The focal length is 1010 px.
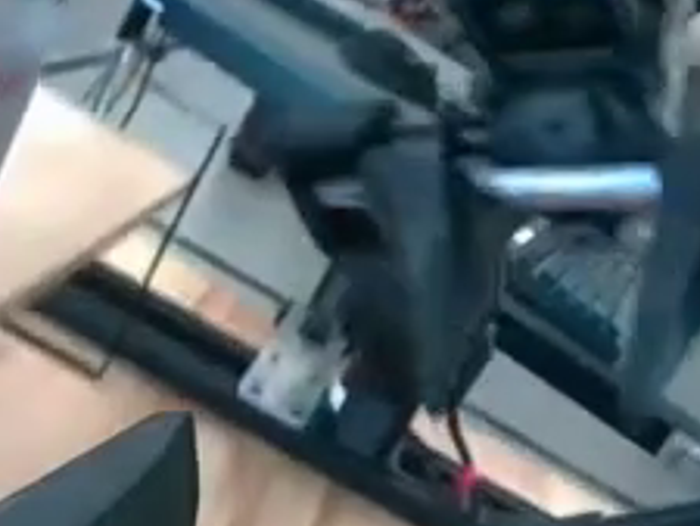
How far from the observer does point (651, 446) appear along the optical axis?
943 millimetres

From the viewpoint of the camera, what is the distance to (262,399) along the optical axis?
0.658 meters

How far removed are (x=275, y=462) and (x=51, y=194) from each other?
0.254 metres

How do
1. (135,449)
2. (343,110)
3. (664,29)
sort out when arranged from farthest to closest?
(343,110)
(664,29)
(135,449)

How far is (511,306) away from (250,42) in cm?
37.4

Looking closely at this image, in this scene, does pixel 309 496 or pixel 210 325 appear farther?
pixel 210 325

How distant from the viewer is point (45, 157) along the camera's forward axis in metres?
0.492

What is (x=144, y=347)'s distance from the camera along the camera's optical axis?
0.659m

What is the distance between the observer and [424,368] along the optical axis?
0.272 metres

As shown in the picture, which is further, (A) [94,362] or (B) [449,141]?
(A) [94,362]

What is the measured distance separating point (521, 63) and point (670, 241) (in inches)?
2.92

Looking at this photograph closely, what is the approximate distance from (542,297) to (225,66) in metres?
0.400

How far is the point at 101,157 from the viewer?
532mm

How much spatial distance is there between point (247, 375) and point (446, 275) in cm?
40.2

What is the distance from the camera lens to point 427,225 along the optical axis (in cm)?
28.8

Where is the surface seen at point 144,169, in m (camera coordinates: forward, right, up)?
(0.547, -0.109, 0.050)

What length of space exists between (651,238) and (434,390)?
7.1 centimetres

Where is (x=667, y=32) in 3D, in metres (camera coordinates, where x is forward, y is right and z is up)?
(0.292, 0.093, 0.067)

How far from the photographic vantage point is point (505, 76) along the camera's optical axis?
30.0 cm

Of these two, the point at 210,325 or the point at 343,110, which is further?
the point at 210,325

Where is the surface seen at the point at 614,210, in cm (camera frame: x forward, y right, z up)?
(29.4, 7.8, 1.5)

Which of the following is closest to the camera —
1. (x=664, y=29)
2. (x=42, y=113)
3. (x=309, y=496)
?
(x=664, y=29)

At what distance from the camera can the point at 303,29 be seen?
3.802 feet
